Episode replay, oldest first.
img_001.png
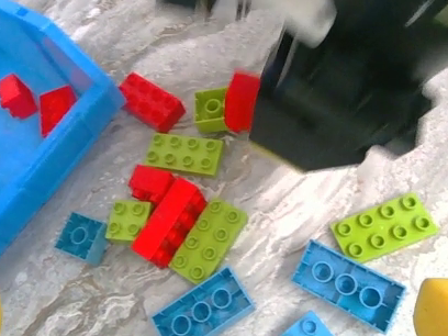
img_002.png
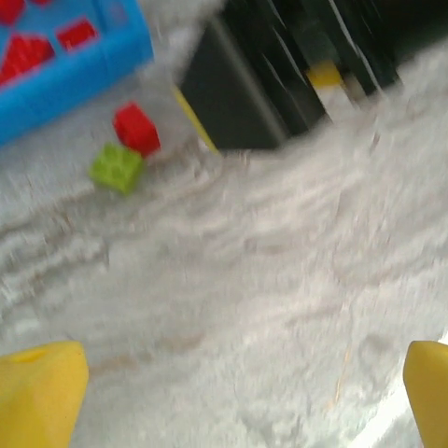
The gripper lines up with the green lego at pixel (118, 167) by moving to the left.
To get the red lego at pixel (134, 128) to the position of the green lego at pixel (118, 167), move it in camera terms 1.3 cm to the left, 3.1 cm down and 0.1 cm back.
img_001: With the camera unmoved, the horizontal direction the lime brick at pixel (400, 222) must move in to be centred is left.
